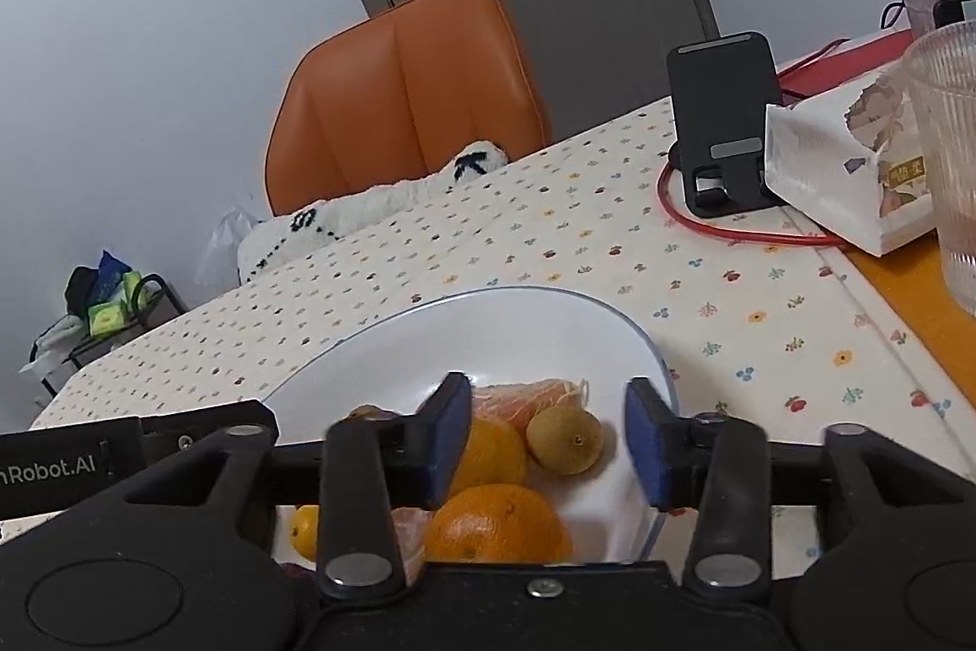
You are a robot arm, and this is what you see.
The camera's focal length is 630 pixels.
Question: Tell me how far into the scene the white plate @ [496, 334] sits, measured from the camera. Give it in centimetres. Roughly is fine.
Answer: 27

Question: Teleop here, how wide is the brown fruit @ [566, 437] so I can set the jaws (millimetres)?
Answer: 25

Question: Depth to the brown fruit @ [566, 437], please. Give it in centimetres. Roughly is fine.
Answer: 20

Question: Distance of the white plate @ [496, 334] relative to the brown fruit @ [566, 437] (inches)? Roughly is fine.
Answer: 3

